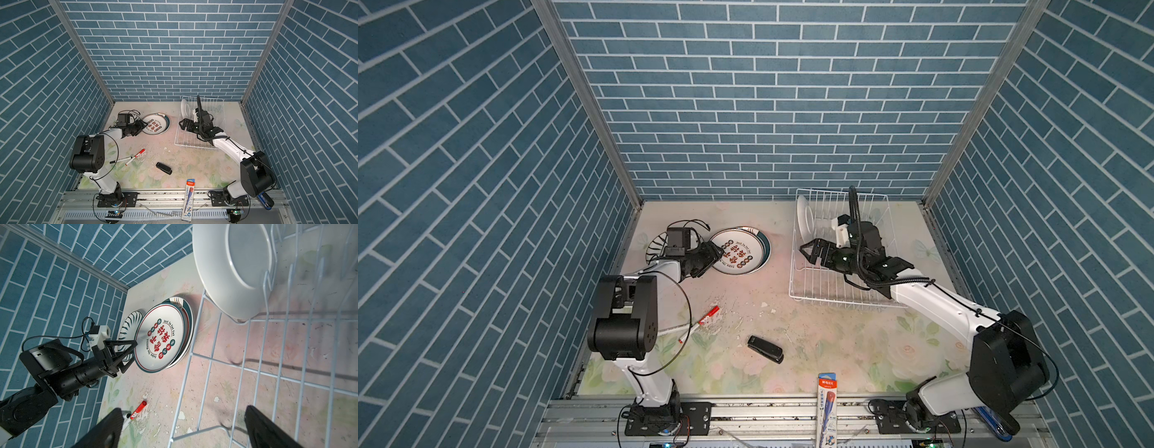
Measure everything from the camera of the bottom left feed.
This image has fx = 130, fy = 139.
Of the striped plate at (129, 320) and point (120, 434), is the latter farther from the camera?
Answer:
No.
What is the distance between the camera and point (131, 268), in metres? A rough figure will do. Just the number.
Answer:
0.59
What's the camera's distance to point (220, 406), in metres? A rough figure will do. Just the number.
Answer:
0.25
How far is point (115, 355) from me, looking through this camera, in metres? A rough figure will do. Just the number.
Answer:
0.32
